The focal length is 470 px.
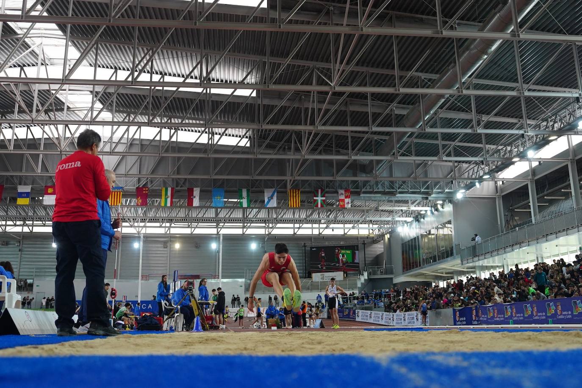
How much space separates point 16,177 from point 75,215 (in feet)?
114

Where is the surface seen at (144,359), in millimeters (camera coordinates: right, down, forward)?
(-546, 618, 1764)

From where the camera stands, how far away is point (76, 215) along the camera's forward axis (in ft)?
15.5

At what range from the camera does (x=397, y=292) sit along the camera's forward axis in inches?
1570

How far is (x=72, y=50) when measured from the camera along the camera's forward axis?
22844 millimetres

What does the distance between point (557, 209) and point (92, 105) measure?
2553 centimetres

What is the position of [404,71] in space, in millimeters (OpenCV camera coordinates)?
(5268, -5691, 21984)

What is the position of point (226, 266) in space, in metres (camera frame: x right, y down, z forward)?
(-7.00, 7.85, 51.56)

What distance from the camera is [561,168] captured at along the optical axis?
100 feet

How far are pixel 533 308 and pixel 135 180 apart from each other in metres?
28.9

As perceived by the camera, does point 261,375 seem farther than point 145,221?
No

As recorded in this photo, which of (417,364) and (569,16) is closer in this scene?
(417,364)

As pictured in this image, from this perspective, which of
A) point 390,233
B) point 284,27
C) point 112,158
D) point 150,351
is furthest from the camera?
point 390,233

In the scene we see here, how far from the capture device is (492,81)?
22422 mm

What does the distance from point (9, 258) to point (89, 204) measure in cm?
5026

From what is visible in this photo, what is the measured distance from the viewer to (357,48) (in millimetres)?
20312

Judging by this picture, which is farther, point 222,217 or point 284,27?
point 222,217

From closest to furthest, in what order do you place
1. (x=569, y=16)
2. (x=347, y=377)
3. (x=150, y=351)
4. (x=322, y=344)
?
(x=347, y=377) → (x=150, y=351) → (x=322, y=344) → (x=569, y=16)

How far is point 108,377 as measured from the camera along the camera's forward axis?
4.69 ft

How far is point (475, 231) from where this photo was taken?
3747cm

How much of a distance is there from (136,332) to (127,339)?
4.01 metres

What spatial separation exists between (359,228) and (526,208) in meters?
16.0

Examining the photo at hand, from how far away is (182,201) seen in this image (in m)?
40.2
